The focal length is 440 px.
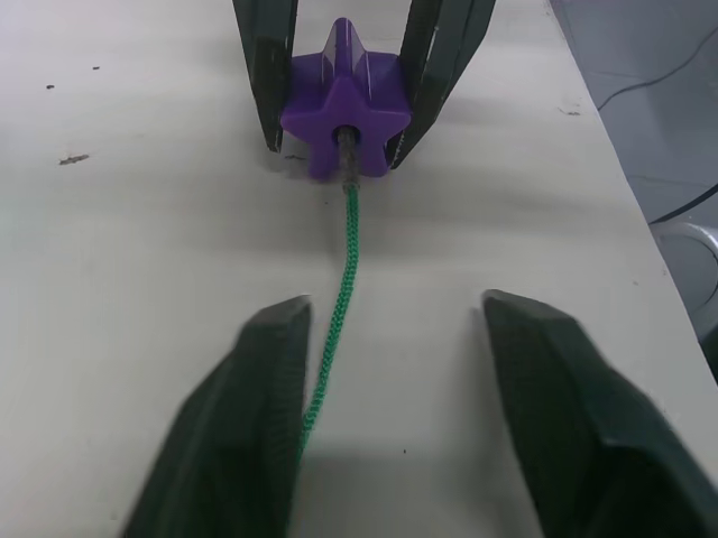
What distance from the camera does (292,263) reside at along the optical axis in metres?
0.11

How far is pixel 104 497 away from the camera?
80 mm

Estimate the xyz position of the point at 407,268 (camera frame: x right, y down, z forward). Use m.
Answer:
(0.012, 0.000, 0.111)

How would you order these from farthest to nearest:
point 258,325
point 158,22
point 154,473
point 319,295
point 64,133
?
point 158,22 > point 64,133 > point 319,295 > point 258,325 > point 154,473

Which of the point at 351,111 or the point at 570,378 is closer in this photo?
the point at 570,378

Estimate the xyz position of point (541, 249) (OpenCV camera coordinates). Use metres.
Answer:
(0.048, -0.005, 0.118)

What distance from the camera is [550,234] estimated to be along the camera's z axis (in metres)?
0.12

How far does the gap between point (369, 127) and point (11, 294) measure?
3.65 inches

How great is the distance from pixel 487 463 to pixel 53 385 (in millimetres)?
90

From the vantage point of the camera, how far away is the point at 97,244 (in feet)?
0.36

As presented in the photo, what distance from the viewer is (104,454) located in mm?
84

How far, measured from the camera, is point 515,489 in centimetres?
8.6

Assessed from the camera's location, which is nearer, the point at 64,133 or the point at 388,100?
the point at 388,100

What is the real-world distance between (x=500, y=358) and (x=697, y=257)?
24.4 centimetres

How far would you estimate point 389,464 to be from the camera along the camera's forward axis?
8.6 centimetres

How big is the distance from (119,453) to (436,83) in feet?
0.35

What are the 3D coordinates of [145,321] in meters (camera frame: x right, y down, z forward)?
(-0.049, 0.012, 0.099)

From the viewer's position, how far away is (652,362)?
10.2 centimetres

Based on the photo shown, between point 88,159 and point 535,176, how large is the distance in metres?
0.13

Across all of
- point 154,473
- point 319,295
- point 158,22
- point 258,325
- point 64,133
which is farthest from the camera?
point 158,22

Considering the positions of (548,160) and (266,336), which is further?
(548,160)

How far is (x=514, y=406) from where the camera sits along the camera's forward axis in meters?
0.08

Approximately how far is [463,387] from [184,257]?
0.239ft
